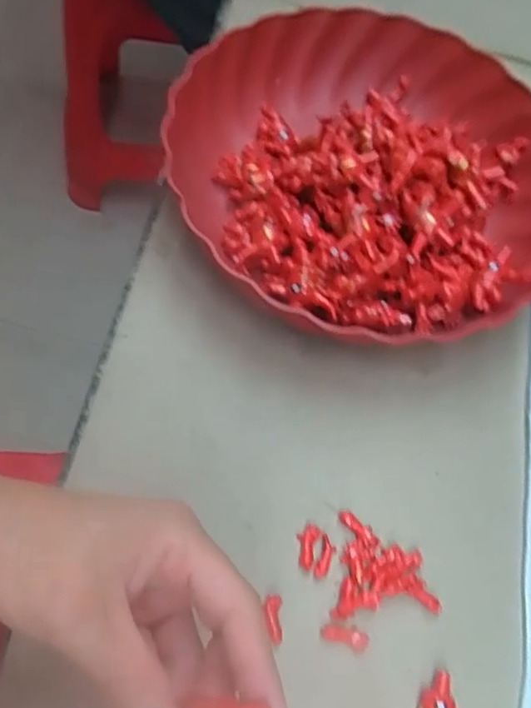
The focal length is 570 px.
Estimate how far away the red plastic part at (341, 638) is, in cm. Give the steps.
Edges: (321, 628), (367, 644)
Actual size ≈ 2.5 cm
Size in pixels = sqrt((367 - 321)^2 + (644 - 628)^2) = 49 px
Depth = focal length * actual size / size in pixels = 570 * 2.5 / 49 = 29.1 cm
